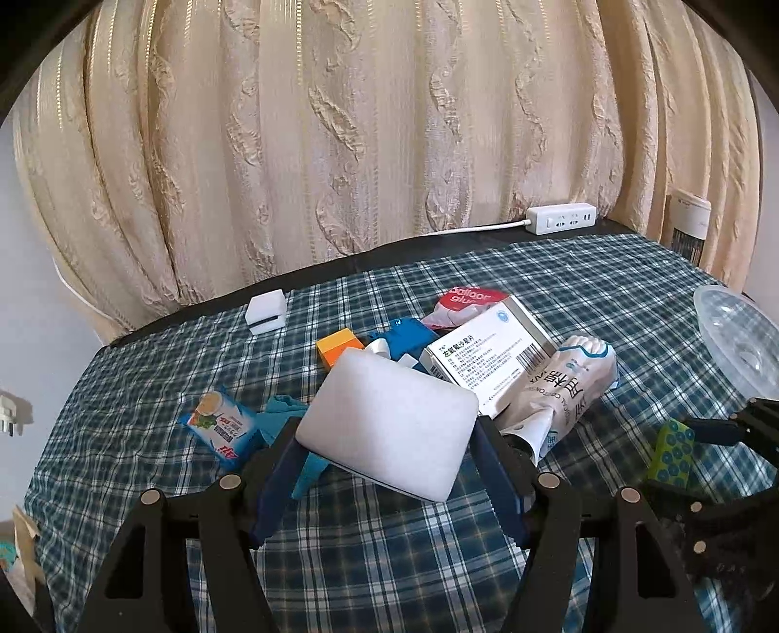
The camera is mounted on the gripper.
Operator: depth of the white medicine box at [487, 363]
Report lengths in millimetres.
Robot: 194 mm.
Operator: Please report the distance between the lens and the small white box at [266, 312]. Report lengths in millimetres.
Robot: 326 mm.
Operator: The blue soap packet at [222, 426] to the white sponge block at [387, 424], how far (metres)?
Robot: 0.165 m.
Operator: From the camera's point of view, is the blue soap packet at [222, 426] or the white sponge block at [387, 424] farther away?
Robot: The blue soap packet.
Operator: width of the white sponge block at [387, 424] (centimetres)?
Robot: 5.8 cm.
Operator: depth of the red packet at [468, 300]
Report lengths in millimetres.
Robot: 284 mm.
